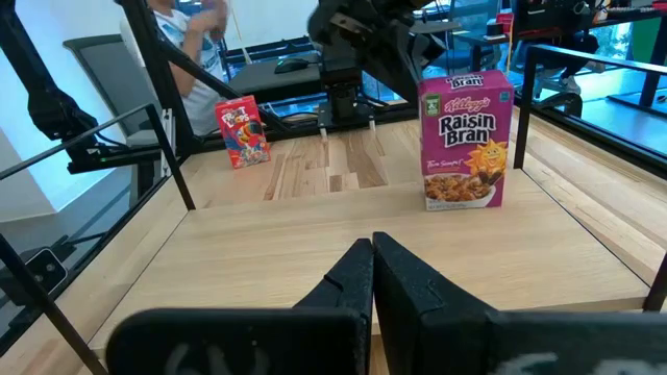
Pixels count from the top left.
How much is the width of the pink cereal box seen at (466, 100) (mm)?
About 74 millimetres, judging by the image.
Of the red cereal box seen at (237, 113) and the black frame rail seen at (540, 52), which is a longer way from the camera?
It's the red cereal box.
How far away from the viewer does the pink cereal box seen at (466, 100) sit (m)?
Approximately 0.283 metres.
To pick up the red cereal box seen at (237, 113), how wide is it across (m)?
It measures about 0.072 metres.
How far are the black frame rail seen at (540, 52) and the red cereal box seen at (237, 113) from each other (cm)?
roughly 47.3 centimetres
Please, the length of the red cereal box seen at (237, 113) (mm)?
It's about 124 millimetres long.
